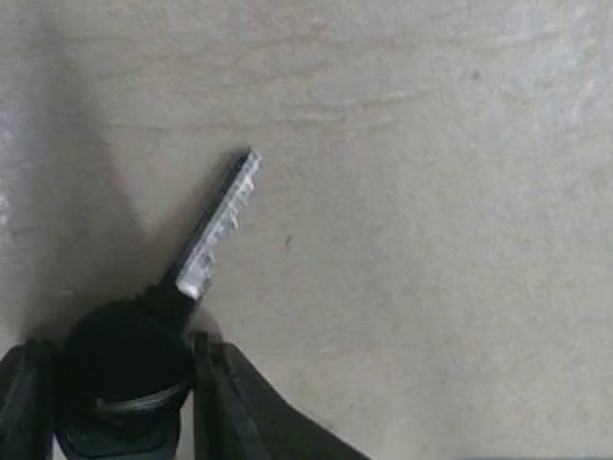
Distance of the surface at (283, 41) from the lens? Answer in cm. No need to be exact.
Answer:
13
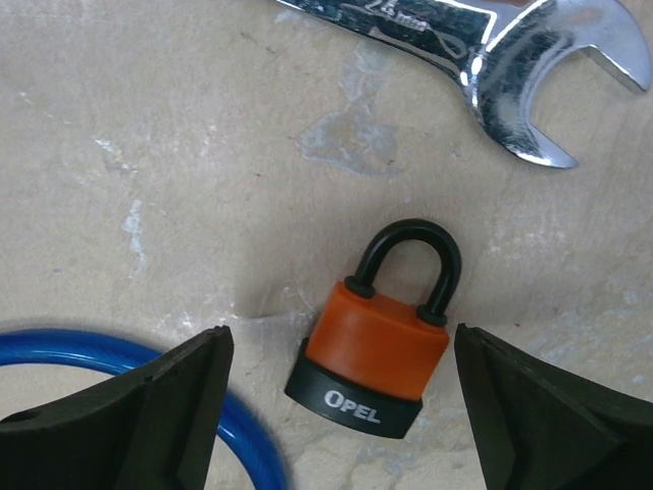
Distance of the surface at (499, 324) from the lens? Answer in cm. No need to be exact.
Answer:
16
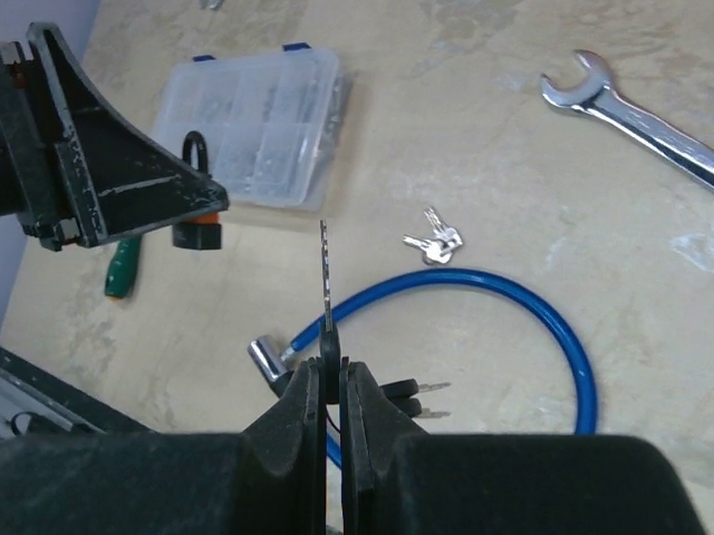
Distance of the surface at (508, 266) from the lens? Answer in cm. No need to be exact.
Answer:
34
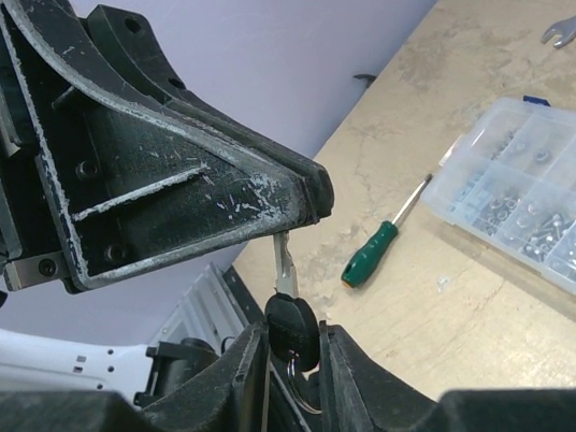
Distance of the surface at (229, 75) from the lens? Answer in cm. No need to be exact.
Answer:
67
